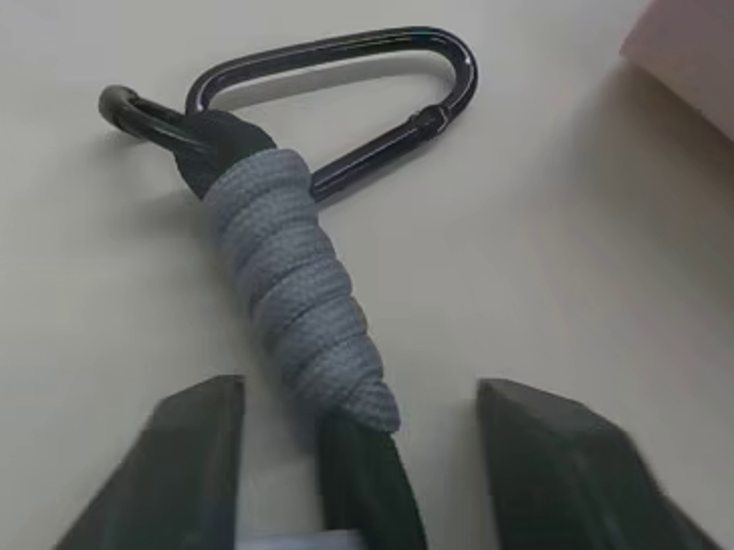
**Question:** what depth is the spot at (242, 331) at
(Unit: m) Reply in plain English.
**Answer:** In camera coordinates, the spot at (242, 331) has a depth of 0.103m.

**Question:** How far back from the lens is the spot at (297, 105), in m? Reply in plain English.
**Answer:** From the lens, the spot at (297, 105) is about 0.120m away.

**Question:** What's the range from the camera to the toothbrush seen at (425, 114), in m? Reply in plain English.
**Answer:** This photo doesn't show any toothbrush.

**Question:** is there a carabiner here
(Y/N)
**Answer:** Y.

